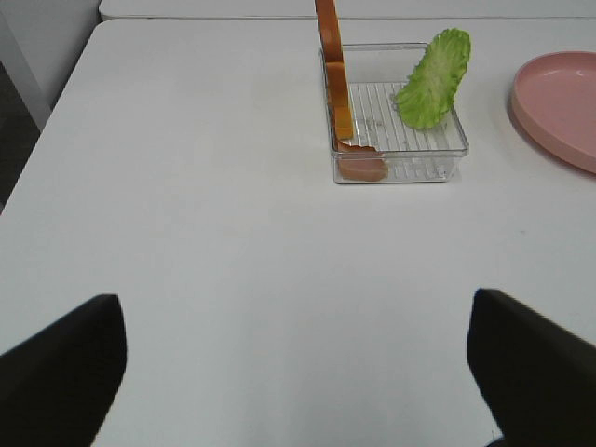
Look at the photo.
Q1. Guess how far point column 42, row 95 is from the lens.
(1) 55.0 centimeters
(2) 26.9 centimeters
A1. 1

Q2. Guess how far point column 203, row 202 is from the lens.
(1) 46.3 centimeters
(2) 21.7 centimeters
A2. 1

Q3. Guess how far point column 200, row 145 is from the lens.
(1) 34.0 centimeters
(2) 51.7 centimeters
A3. 2

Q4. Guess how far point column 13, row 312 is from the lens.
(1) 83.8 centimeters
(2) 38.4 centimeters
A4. 2

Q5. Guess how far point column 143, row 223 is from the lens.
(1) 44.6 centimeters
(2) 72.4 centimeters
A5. 1

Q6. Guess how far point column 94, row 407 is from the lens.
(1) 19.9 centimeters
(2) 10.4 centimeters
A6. 2

